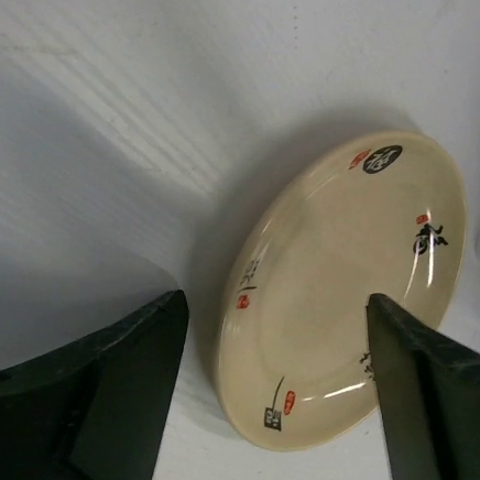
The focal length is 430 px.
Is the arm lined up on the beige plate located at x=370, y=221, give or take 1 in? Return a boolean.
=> False
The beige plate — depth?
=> It's about 7.7 in away.
